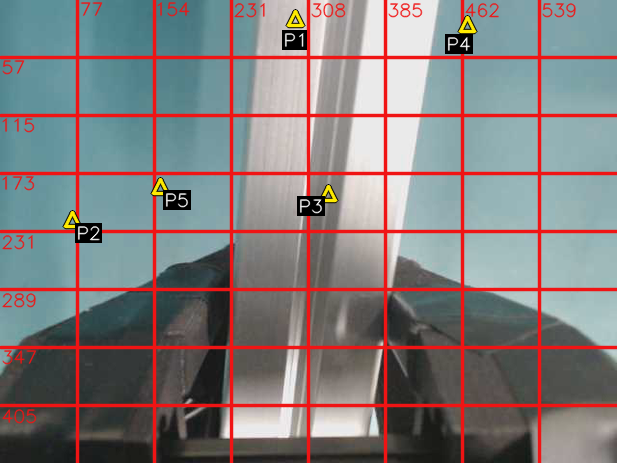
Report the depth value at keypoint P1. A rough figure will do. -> 9 cm.
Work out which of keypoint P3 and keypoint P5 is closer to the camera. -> Keypoint P3.
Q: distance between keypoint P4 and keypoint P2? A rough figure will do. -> 23 cm.
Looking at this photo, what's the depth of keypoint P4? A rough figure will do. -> 31 cm.
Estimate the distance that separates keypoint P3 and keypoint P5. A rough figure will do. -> 25 cm.
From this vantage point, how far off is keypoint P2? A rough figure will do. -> 34 cm.
